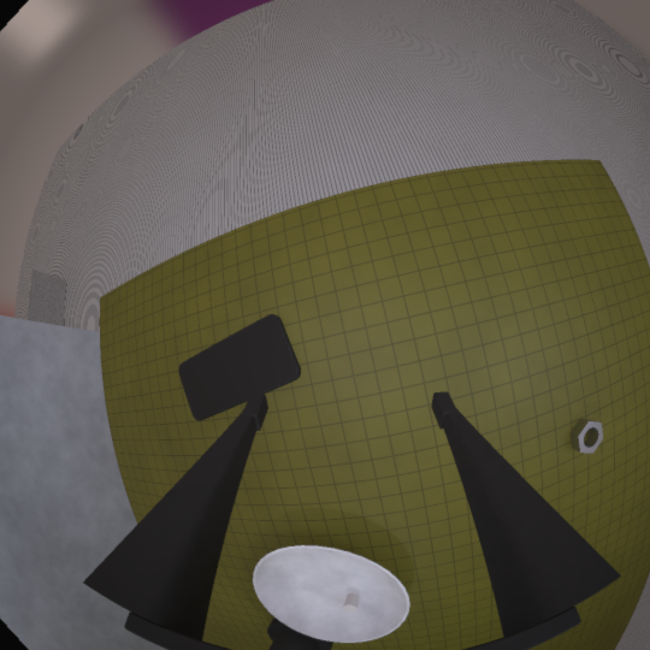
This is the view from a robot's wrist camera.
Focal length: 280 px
the bowl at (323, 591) left-right relation to gripper: Left
the cap depth estimate: 202 mm
gap fingertips the nut: 265 mm
the phone lateral side relative to the gripper: Left
claw tip to the surface at (249, 295) distance: 195 mm
